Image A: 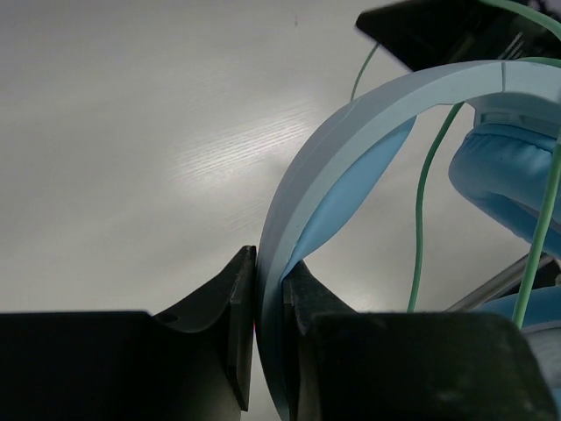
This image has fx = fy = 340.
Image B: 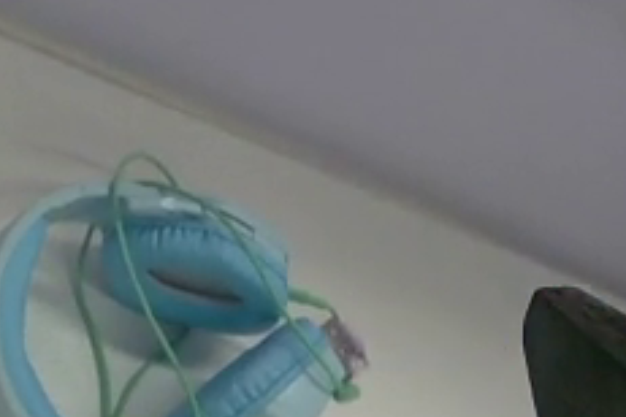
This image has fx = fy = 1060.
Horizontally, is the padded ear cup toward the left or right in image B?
left
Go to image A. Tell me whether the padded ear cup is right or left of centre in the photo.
right
